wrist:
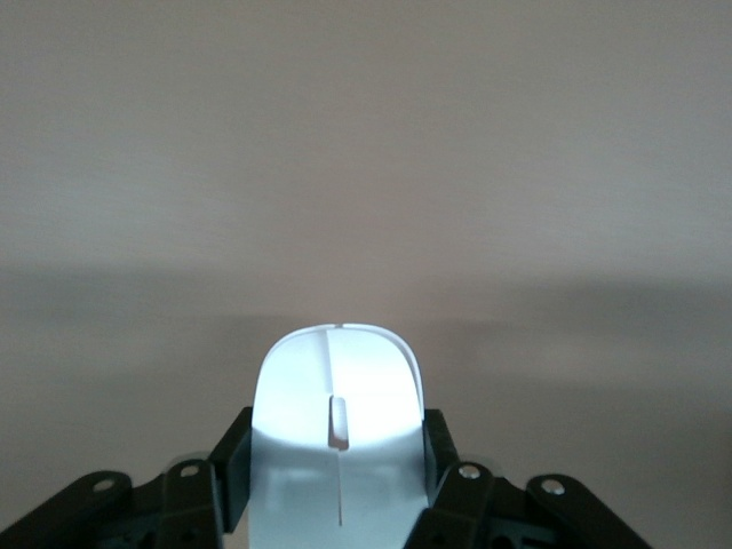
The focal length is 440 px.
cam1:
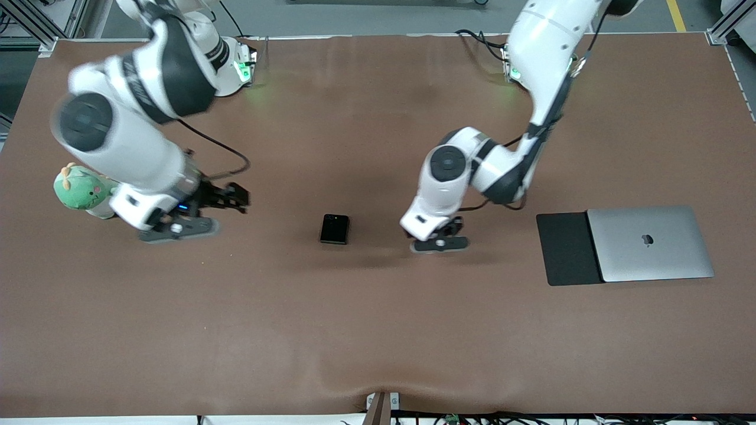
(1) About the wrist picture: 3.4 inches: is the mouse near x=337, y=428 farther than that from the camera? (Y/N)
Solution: Y.
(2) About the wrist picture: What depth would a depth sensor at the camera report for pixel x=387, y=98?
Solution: About 9.2 inches.
